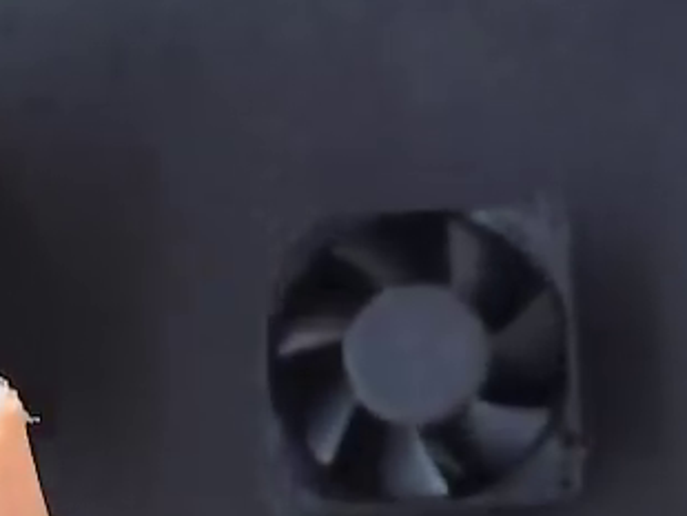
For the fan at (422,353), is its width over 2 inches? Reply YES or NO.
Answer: YES
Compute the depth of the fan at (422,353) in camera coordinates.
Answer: 14.1 inches
